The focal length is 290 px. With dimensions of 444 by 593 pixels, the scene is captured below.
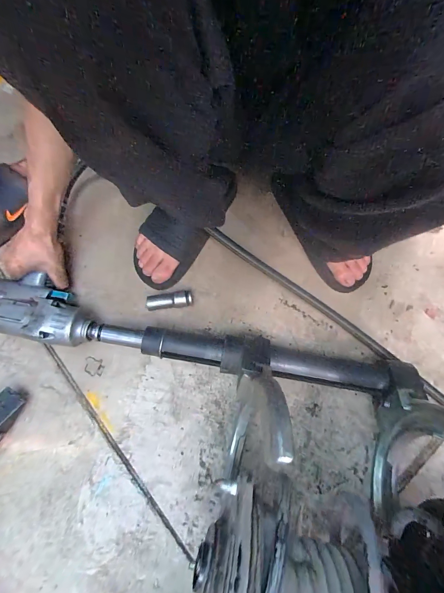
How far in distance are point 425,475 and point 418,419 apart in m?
0.155

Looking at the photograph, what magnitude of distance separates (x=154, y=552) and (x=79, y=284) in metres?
0.423

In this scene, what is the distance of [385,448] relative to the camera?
421mm

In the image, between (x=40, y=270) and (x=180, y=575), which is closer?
(x=180, y=575)

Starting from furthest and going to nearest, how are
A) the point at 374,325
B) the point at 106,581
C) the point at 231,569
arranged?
the point at 374,325, the point at 106,581, the point at 231,569

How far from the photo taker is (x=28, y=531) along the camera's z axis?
40.8 cm

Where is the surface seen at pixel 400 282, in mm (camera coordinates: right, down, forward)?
(334, -26, 538)

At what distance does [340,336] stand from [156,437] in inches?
13.68

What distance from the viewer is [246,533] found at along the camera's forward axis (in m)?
0.231

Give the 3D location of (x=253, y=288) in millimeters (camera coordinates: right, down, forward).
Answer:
(58, -14, 529)

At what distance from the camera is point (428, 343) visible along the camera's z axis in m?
0.502

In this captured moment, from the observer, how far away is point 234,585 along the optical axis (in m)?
0.210

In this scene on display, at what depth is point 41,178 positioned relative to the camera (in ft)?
1.388

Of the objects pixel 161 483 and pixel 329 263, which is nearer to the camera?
pixel 161 483

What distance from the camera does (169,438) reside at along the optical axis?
447mm

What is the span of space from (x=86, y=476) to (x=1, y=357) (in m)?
0.245

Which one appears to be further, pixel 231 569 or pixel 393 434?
pixel 393 434

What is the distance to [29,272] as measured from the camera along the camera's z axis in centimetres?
48.3

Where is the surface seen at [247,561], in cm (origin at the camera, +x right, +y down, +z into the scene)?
(2.0, 20.1, 21.8)

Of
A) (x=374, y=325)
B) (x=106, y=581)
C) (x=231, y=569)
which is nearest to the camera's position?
(x=231, y=569)

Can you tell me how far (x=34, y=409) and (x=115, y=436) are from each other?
138 mm

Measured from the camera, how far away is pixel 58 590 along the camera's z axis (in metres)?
0.386

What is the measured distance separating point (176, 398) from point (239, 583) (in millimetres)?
274
